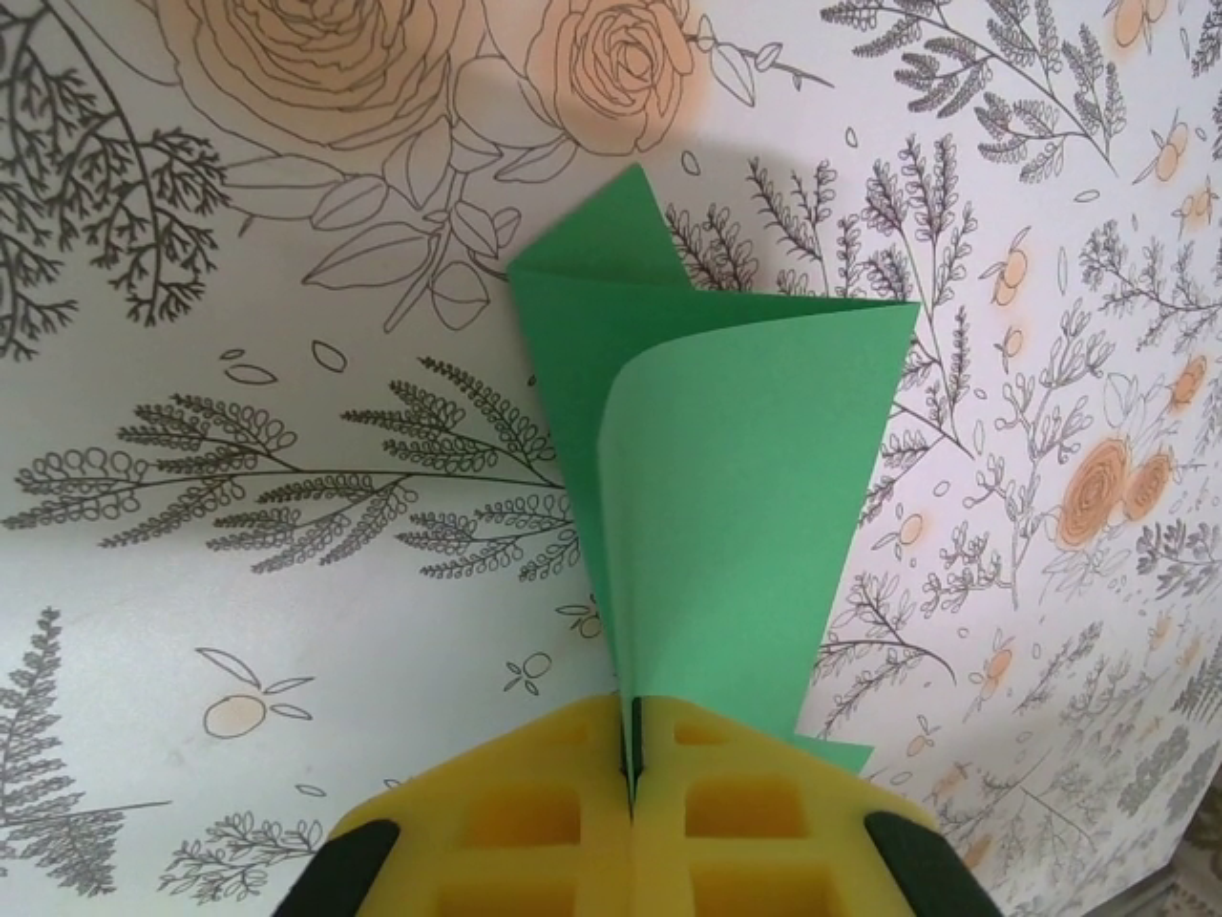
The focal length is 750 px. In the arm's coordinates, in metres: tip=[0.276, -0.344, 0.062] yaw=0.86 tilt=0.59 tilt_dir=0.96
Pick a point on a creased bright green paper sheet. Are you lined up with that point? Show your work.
Creased bright green paper sheet: at (718, 419)
Spot straight below the gripper: (482, 574)
Error right in the picture ≈ 0.045 m
Error up in the picture ≈ 0.021 m
Picture right, in the arm's axes = (cos(yaw), sin(yaw)) = (cos(0.86), sin(0.86)) = (0.652, 0.758)
Picture up, in the arm's axes = (-sin(yaw), cos(yaw)) = (-0.758, 0.652)
Move = error right × picture right + error up × picture up = 0.045 × (0.652, 0.758) + 0.021 × (-0.758, 0.652) = (0.013, 0.048) m
New position = tip + move = (0.276, -0.344) + (0.013, 0.048) = (0.289, -0.296) m
Distance to move = √(0.013² + 0.048²) = 0.050 m
Lined up (within 0.02 m)? 0.050 ≥ 0.02, so no
